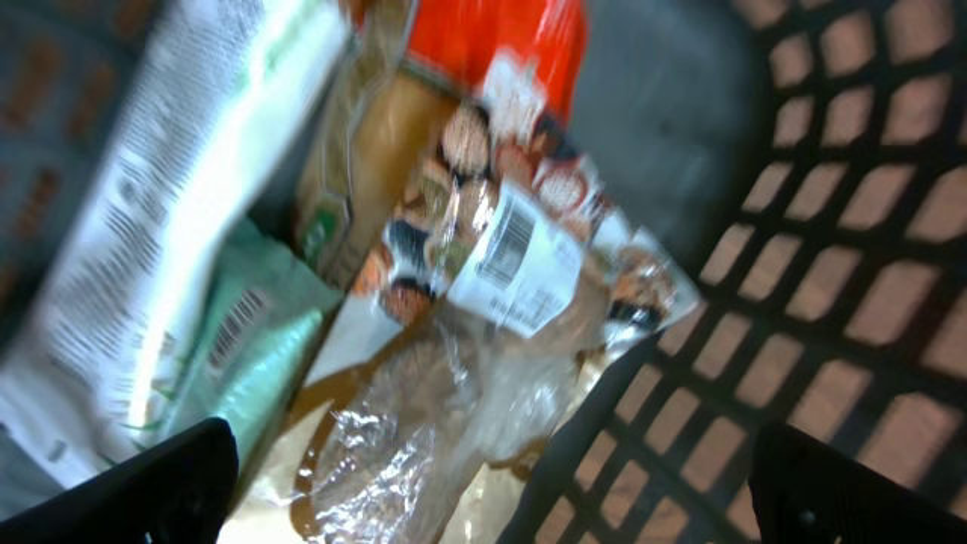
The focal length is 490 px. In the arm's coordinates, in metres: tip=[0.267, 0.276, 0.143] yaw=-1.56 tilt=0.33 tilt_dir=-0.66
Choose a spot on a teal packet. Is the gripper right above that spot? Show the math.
Teal packet: pixel (269, 299)
Going straight down, the gripper lands at: (442, 347)
Gap right in the picture ≈ -0.054 m
Gap up in the picture ≈ 0.011 m
Picture right, in the arm's axes = (cos(yaw), sin(yaw)) = (cos(-1.56), sin(-1.56)) = (0.011, -1.000)
Picture up, in the arm's axes = (-sin(yaw), cos(yaw)) = (1.000, 0.011)
Move = gap right × picture right + gap up × picture up = -0.054 × (0.011, -1.000) + 0.011 × (1.000, 0.011) = (0.010, 0.054) m
Goal = tip + move = (0.267, 0.276) + (0.010, 0.054) = (0.277, 0.330) m
Distance to move = √(0.010² + 0.054²) = 0.055 m
Lined up (within 0.02 m)? 0.055 ≥ 0.02, so no
